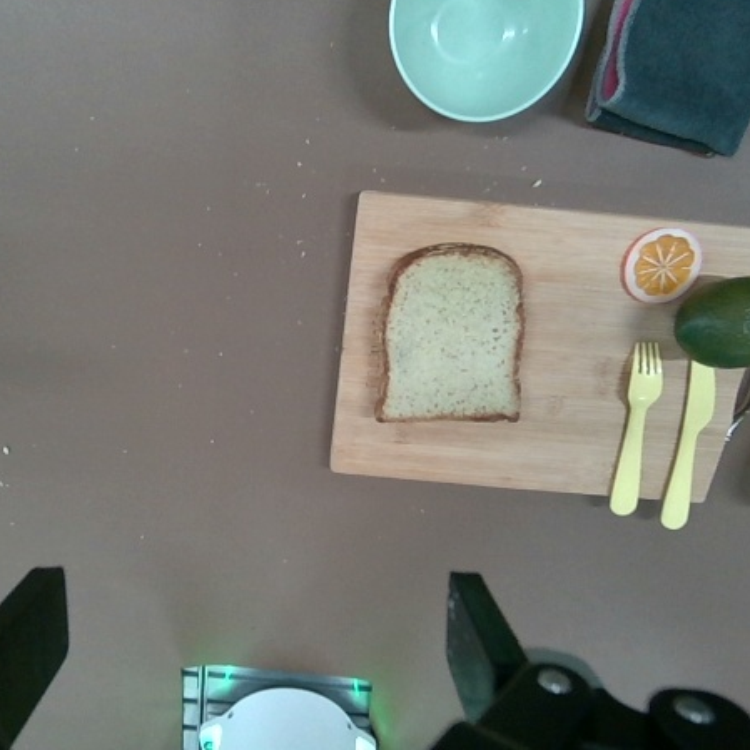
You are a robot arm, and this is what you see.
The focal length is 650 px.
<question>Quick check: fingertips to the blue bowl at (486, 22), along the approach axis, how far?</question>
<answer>30.0 centimeters</answer>
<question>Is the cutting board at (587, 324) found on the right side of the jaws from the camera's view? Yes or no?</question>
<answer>yes</answer>
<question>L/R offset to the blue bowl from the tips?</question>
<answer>13.6 centimeters to the right</answer>
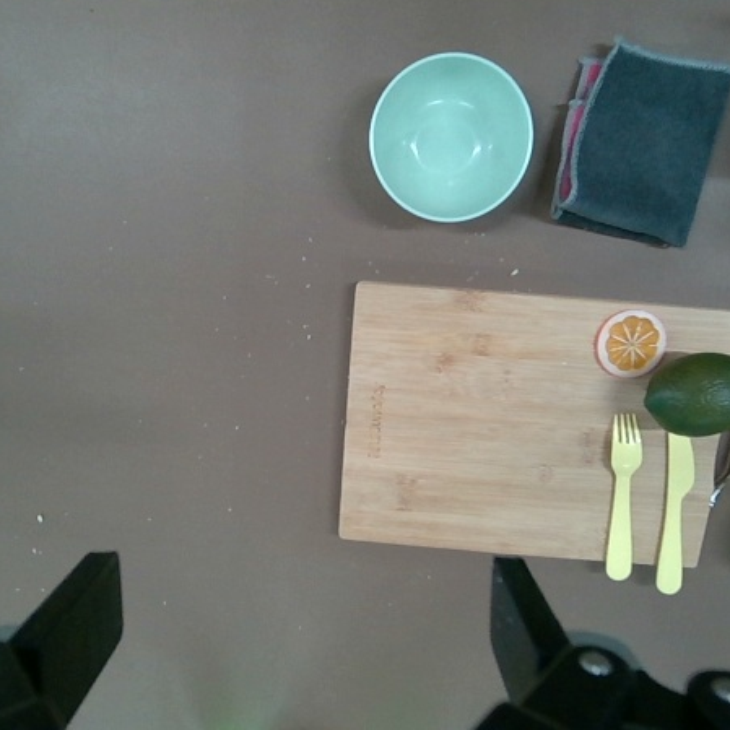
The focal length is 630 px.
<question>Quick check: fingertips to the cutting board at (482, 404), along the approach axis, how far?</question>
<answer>37.7 centimeters</answer>
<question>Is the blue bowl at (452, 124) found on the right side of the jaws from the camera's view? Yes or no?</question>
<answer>yes</answer>
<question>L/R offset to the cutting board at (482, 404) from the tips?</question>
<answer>12.5 centimeters to the right</answer>
